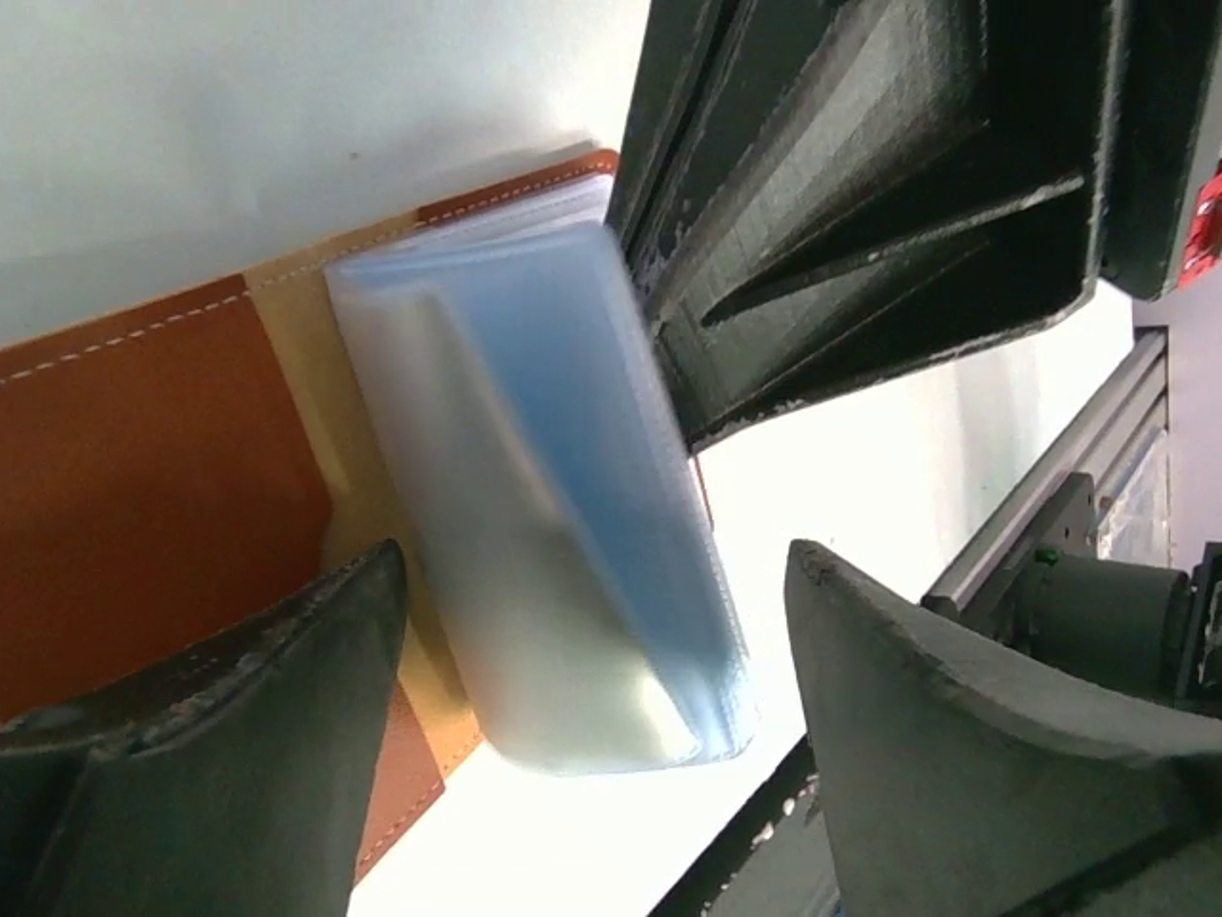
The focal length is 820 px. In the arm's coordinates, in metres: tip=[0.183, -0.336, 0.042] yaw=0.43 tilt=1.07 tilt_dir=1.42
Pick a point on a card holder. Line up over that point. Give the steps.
Card holder: pixel (94, 488)
Spot straight below the gripper: (476, 539)
Error right in the picture ~ -0.077 m
Error up in the picture ~ 0.018 m
Picture right, in the arm's axes = (cos(yaw), sin(yaw)) = (cos(0.43), sin(0.43)) = (0.909, 0.417)
Picture up, in the arm's axes = (-sin(yaw), cos(yaw)) = (-0.417, 0.909)
Move = error right * picture right + error up * picture up = -0.077 * (0.909, 0.417) + 0.018 * (-0.417, 0.909) = (-0.077, -0.016) m
Target = tip + move = (0.183, -0.336) + (-0.077, -0.016) = (0.106, -0.352) m
Distance to move = sqrt((-0.077)**2 + (-0.016)**2) = 0.079 m
Lined up already (within 0.02 m)? 0.079 >= 0.02, so no
